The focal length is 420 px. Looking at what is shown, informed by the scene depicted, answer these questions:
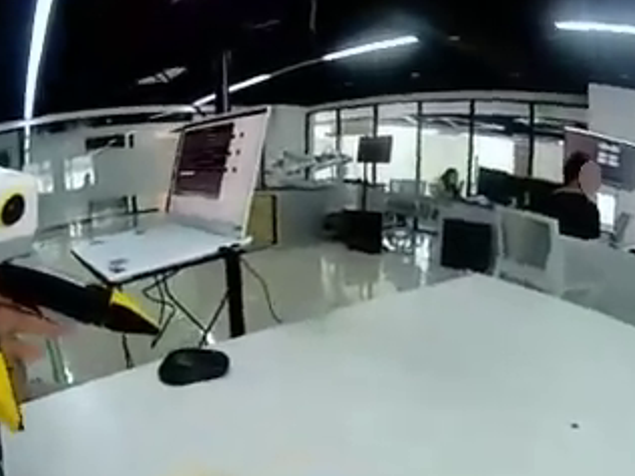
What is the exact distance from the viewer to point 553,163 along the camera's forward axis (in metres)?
4.798

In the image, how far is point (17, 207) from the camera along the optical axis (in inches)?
9.30

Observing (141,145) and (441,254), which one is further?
(141,145)

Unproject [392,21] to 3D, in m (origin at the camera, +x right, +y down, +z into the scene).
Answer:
(0.795, -2.386, 4.092)

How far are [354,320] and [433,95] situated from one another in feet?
17.438

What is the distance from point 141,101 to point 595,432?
578.7 cm

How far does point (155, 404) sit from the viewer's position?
0.466 metres

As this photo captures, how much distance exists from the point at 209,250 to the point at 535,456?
22.03 inches

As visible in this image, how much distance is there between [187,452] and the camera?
1.238 feet

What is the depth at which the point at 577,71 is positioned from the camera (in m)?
4.102

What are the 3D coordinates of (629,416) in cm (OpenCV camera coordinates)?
(44.8, 21.6, 43.9)

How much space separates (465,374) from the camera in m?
0.561

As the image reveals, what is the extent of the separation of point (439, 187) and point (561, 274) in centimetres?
430.2

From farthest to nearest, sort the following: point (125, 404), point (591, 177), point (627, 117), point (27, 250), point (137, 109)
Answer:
point (137, 109) → point (627, 117) → point (591, 177) → point (125, 404) → point (27, 250)

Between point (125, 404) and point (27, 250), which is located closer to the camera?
point (27, 250)

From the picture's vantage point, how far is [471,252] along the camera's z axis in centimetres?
400.6

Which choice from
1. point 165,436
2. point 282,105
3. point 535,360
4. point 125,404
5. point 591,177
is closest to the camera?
point 165,436

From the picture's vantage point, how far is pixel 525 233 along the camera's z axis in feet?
6.643

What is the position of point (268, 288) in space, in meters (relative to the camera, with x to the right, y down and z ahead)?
(-0.403, 0.410, 3.440)

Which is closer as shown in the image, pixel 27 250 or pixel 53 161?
pixel 27 250

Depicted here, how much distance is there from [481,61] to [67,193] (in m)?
5.280

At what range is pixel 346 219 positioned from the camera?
521.1 centimetres

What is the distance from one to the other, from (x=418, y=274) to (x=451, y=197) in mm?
1503
